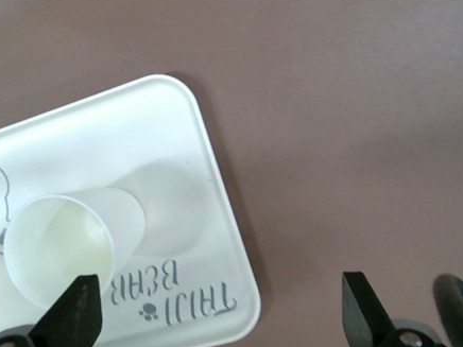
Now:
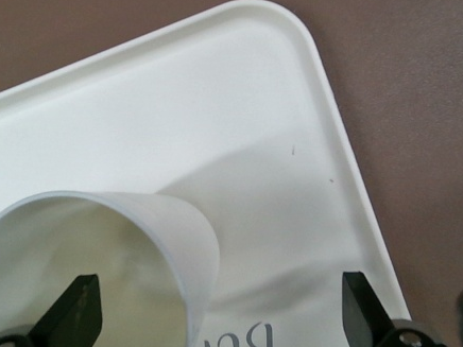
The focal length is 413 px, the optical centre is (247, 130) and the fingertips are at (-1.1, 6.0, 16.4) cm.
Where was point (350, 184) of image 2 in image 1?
[218, 184]
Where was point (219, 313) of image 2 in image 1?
[145, 254]
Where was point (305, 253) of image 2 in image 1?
[194, 221]
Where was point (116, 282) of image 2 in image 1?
[86, 239]
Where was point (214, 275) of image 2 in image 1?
[141, 233]
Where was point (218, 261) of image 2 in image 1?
[143, 225]
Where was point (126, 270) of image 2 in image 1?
[91, 230]
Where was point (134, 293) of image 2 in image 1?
[95, 243]
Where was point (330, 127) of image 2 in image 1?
[207, 151]
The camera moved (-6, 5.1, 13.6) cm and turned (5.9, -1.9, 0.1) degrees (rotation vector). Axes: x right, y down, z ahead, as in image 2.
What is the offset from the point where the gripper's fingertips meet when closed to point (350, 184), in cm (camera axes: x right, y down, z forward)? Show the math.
In image 1: (218, 184)
Lens distortion: small
With the camera's turn undone = (218, 184) rotated by (-5.9, 1.9, -0.1) degrees = (231, 228)
Disparity in x = 231 - 350 = -119 px
Pixels from centre = 231 - 247 = -16 px
Depth = (focal length * move right - pixels from centre * move ahead) / disparity = (413 * (-6) - (-16) * 13.6) / (-119) = (-2478 - (-217.6)) / (-119) = -2260.4 / (-119) = 19.0 cm
Right of the camera = (x - centre x) * depth / focal length = (350 - 247) * 19.0 / 413 = 4.7 cm
Down from the camera = (y - centre y) * depth / focal length = (184 - 130) * 19.0 / 413 = 2.5 cm
From the fingertips = (right, down, depth) - fingertips = (4.7, 2.5, 19.0) - (-1.1, 6.0, 16.4) = (5.8, -3.5, 2.6) cm
Would the fingertips close on that exact spot? no
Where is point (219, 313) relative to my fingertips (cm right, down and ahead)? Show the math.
In image 1: (145, 254)
Lens distortion: small
With the camera's turn undone = (145, 254) rotated by (-5.9, 1.9, -0.1) degrees = (156, 301)
Disparity in x = 156 - 219 = -63 px
Pixels from centre = 156 - 247 = -91 px
Depth = (focal length * move right - pixels from centre * move ahead) / disparity = (413 * (-6) - (-91) * 13.6) / (-63) = (-2478 - (-1237.6)) / (-63) = -1240.4 / (-63) = 19.7 cm
Right of the camera = (x - centre x) * depth / focal length = (219 - 247) * 19.7 / 413 = -1.3 cm
Down from the camera = (y - centre y) * depth / focal length = (313 - 130) * 19.7 / 413 = 8.7 cm
From the fingertips = (right, down, depth) - fingertips = (-1.3, 8.7, 19.7) - (-1.1, 6.0, 16.4) = (-0.2, 2.7, 3.3) cm
Would the fingertips close on that exact spot? no
